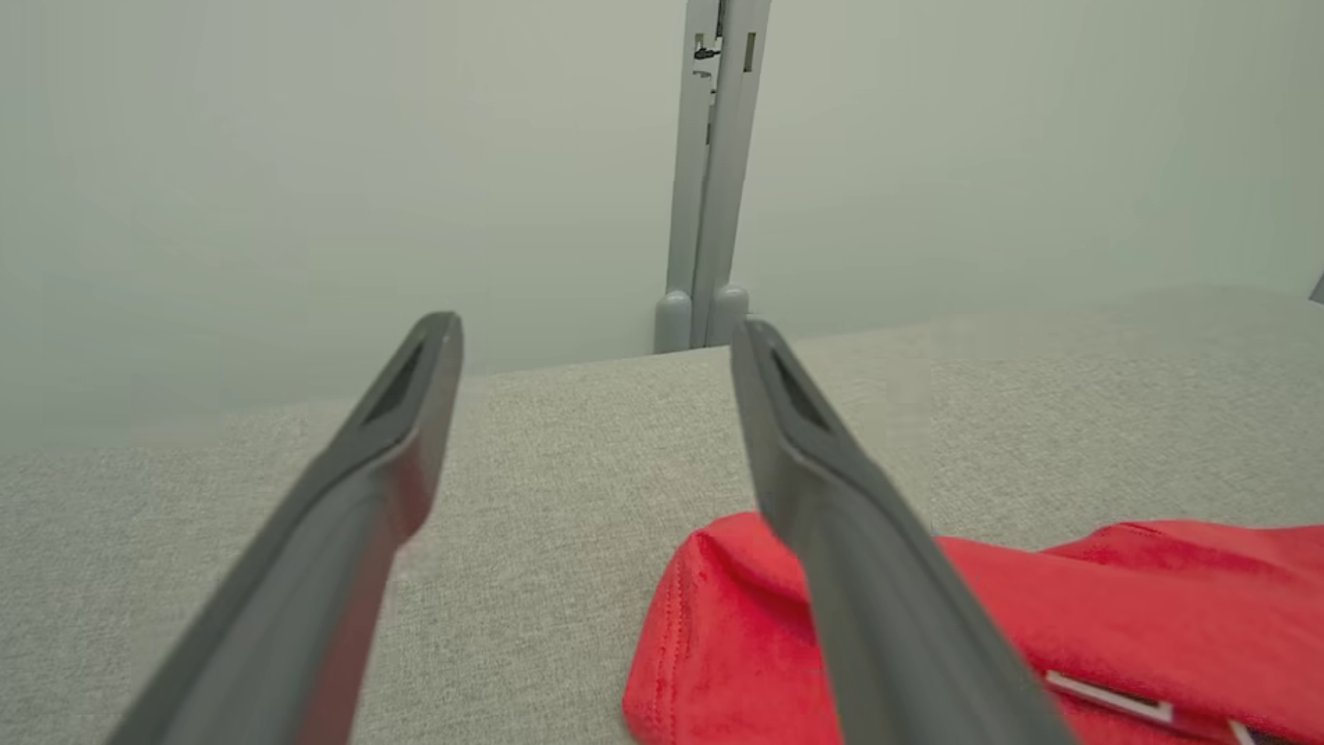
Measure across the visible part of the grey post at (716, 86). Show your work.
True span ≈ 7.2 cm
Edges: (682, 83), (758, 91)
Apparent span = sqrt((758 - 682)^2 + (91 - 83)^2) = 76 px
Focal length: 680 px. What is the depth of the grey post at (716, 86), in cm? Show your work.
Distance from the camera = focal length * true span / apparent span = 680 * 7.2 / 76 = 64.4 cm
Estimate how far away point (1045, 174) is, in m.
0.722
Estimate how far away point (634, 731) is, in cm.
20.3
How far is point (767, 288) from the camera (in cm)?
72.9
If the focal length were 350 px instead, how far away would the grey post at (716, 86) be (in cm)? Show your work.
Distance from the camera = focal length * true span / apparent span = 350 * 7.2 / 76 = 33.2 cm
